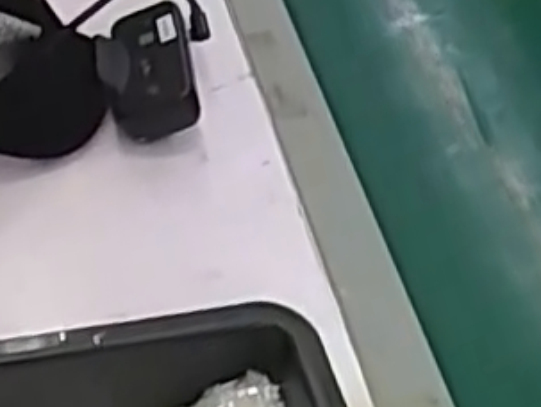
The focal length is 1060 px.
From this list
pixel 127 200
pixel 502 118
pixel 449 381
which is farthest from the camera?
pixel 502 118

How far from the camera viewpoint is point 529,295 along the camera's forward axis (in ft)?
2.01

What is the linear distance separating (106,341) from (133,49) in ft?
0.95

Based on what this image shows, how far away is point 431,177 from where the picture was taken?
0.68 metres

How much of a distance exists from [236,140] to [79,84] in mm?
104

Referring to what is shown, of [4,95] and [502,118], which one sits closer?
[4,95]

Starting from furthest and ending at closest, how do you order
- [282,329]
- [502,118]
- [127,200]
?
[502,118] > [127,200] > [282,329]

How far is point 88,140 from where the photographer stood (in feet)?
2.10

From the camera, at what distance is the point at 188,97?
0.64 m

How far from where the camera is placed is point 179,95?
25.26 inches

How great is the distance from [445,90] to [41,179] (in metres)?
0.29

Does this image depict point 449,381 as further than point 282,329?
Yes

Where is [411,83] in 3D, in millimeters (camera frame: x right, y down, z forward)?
(98, -85, 748)

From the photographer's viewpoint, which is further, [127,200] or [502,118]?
[502,118]

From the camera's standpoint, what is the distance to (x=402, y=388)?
1.858ft

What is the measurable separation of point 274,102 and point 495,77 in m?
0.17

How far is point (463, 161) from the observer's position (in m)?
0.69

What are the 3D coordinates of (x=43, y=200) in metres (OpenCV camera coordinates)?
(-0.135, -0.001, 0.624)

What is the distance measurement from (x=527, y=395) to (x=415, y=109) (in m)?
0.23

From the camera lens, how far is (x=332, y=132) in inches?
26.53

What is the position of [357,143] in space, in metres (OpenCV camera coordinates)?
(0.057, -0.039, 0.695)

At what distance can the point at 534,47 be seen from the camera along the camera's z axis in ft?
2.72

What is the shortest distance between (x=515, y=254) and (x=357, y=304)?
0.10 meters
